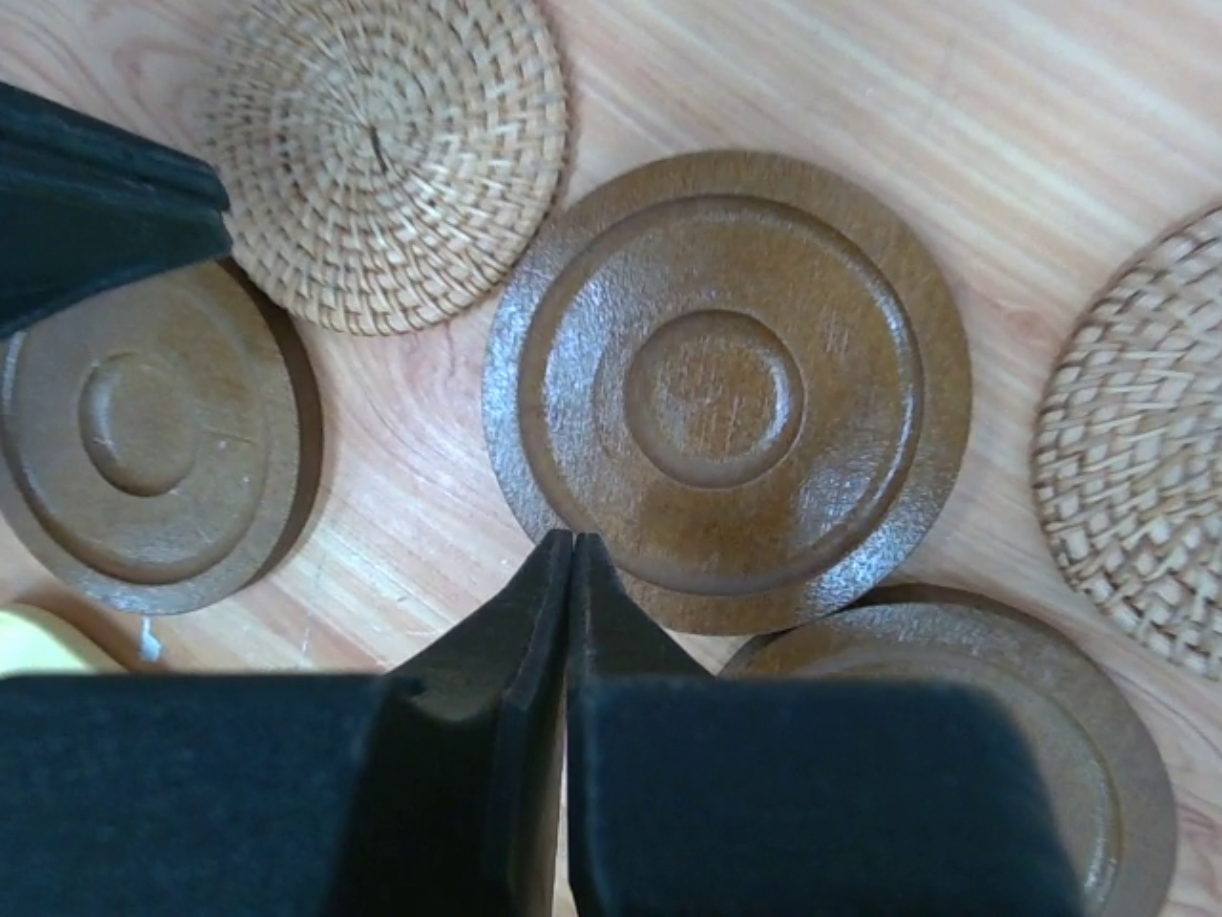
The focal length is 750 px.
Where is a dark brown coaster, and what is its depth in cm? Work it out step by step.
Position in the image: (728, 373)
Edge pixels: (529, 250), (932, 520)
Apparent size = √((932 − 529)² + (520 − 250)²) = 485 px
Actual size ≈ 10.8 cm
Depth = focal length × actual size ÷ apparent size = 750 × 10.8 ÷ 485 = 16.7 cm
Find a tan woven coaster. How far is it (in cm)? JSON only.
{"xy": [384, 134], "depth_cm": 18.2}
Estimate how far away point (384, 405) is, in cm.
19.8
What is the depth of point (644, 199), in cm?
16.5
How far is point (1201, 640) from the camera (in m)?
0.16
